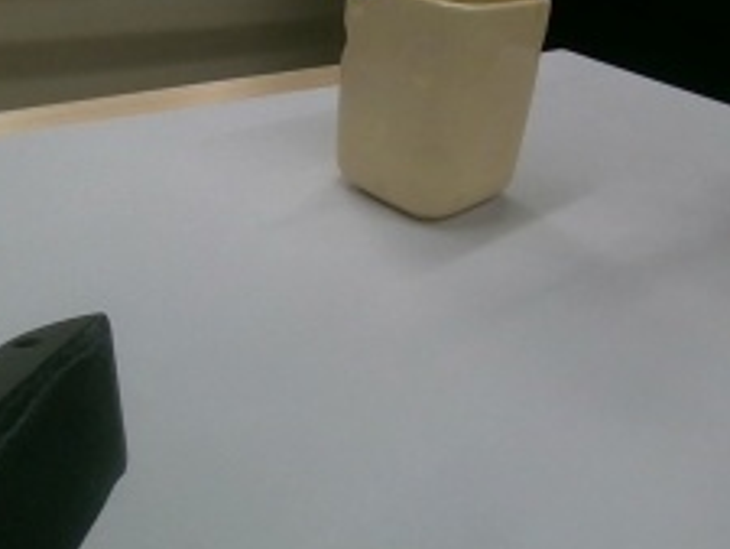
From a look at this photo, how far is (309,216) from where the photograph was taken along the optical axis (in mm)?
367

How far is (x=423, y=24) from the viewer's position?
12.67 inches

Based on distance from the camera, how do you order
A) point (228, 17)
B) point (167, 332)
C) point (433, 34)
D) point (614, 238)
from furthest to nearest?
1. point (228, 17)
2. point (614, 238)
3. point (433, 34)
4. point (167, 332)

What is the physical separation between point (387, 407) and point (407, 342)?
4.1 centimetres

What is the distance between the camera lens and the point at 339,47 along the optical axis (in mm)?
2023

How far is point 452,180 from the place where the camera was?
357 millimetres

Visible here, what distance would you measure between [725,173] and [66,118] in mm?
461

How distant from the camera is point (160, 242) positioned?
0.33m

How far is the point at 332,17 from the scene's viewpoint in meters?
1.96

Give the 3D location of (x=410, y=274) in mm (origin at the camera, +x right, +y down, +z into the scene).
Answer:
(21, 0, 327)

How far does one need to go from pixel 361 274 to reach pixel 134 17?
1467 millimetres

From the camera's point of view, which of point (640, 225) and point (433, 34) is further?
point (640, 225)

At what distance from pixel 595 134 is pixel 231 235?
12.06 inches

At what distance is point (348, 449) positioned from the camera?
0.752 feet

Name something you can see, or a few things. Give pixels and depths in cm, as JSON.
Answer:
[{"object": "cup", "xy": [436, 86], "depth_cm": 33.0}]

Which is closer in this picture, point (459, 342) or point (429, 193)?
point (459, 342)

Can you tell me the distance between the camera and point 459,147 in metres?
0.35

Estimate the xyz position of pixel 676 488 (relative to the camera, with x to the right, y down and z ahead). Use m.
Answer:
(0.103, 0.071, 0.227)
